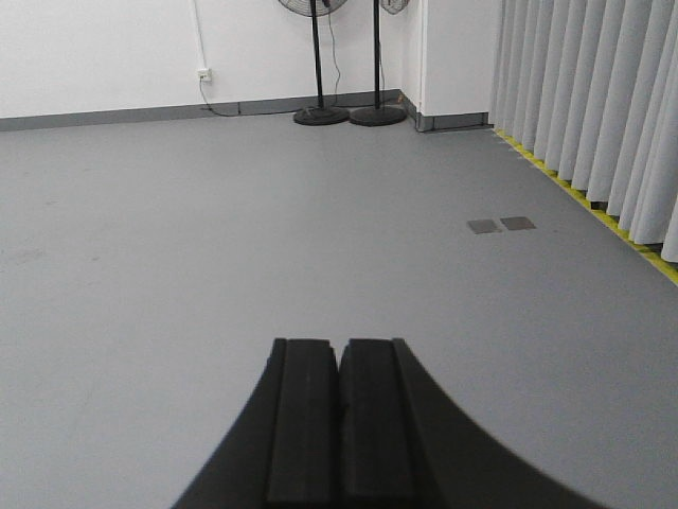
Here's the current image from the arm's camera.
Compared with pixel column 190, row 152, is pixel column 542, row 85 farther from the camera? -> no
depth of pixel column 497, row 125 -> Estimated at 3.12 metres.
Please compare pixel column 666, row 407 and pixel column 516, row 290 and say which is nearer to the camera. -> Should be pixel column 666, row 407.
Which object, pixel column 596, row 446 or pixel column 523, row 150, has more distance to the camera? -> pixel column 523, row 150
